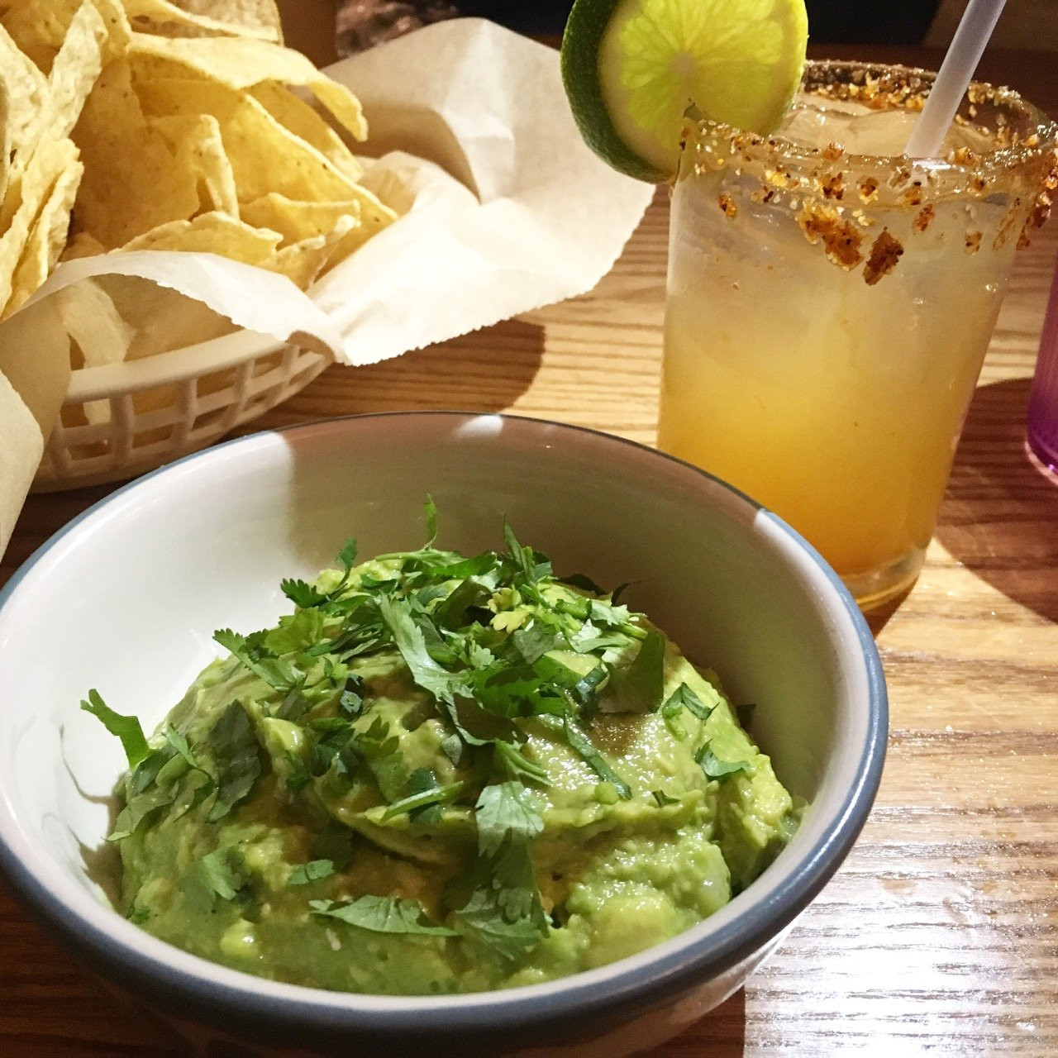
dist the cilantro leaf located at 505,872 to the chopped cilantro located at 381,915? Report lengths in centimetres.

Around 2.0 centimetres.

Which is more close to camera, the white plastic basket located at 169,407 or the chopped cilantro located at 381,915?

I'd say the chopped cilantro.

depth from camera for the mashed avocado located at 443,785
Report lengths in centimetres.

That's 26.5 centimetres.

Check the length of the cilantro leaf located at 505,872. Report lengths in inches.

I'd put the cilantro leaf located at 505,872 at 1.0 inches.

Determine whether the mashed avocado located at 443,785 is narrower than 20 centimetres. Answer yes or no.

Yes

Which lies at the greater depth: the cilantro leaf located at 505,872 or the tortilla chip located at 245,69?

It's the tortilla chip.

